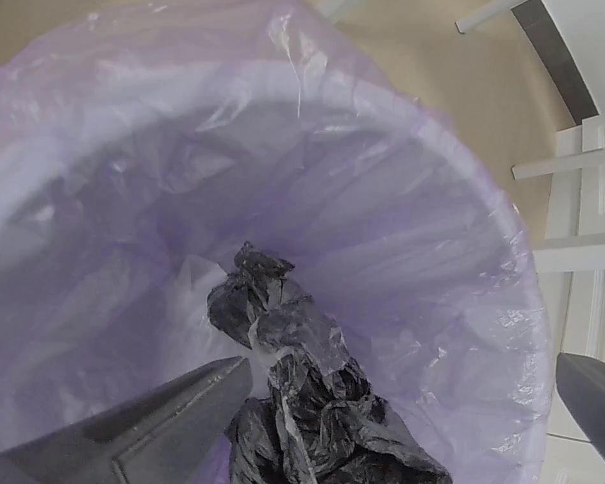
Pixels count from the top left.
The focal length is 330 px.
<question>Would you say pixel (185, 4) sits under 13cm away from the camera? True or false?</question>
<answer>False.</answer>
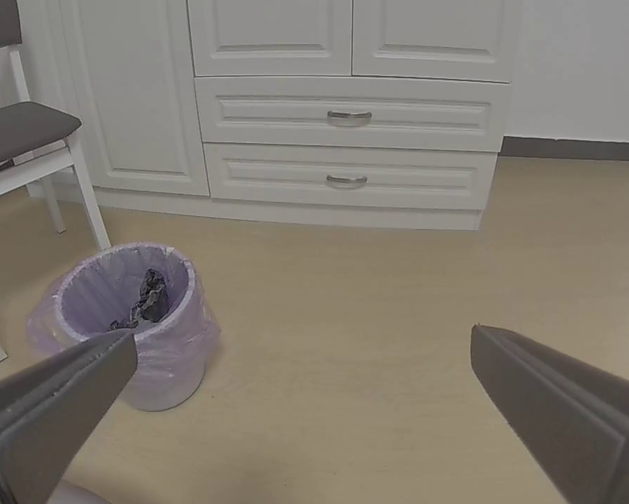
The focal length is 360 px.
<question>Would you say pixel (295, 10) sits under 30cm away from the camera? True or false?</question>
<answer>False.</answer>
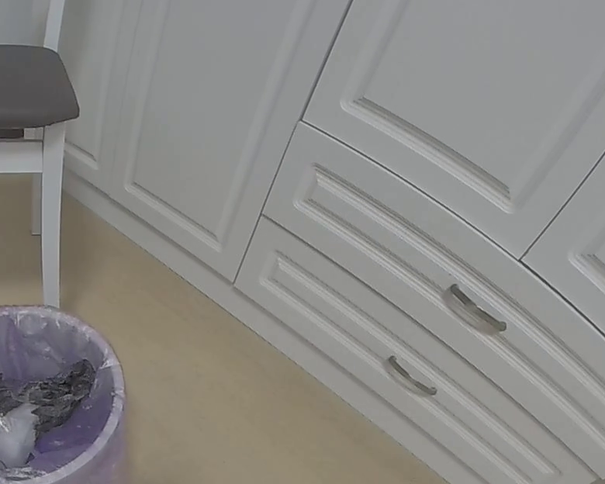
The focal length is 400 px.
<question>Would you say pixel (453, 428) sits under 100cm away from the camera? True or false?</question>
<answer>True.</answer>
